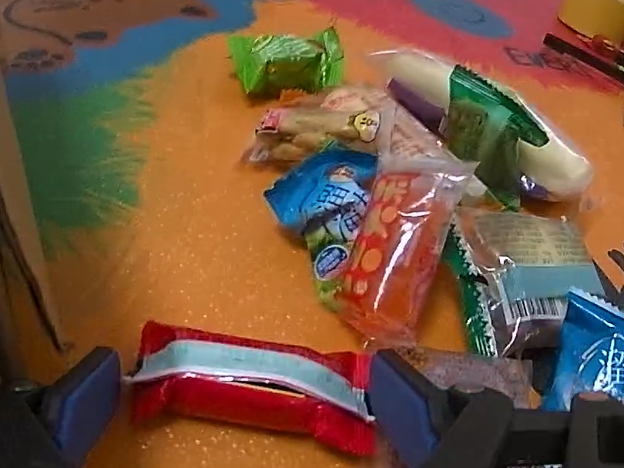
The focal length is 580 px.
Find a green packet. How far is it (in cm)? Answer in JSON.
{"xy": [272, 65], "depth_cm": 26.6}
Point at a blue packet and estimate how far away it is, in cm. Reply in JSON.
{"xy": [605, 354], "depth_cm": 15.5}
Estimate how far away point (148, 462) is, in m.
0.145
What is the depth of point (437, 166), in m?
0.219
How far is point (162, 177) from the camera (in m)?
0.228
